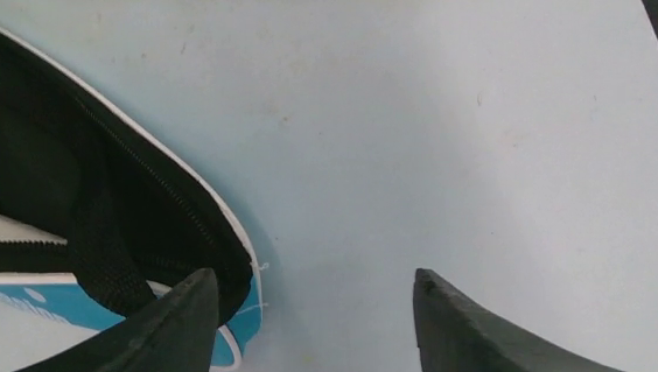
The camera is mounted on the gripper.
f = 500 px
Query: Depth estimate for the spot at pixel (383, 251), please. Tell me briefly.
Result: Roughly 19.5 cm.
Query: depth check: the spot at pixel (615, 2) vs the spot at pixel (223, 173), which is farther
Tell me briefly.
Result: The spot at pixel (223, 173), it's more distant.
Query: Of the spot at pixel (194, 324) and the spot at pixel (531, 121), which sits deeper in the scene? Tell me briefly.
Result: The spot at pixel (531, 121) is the more distant one.
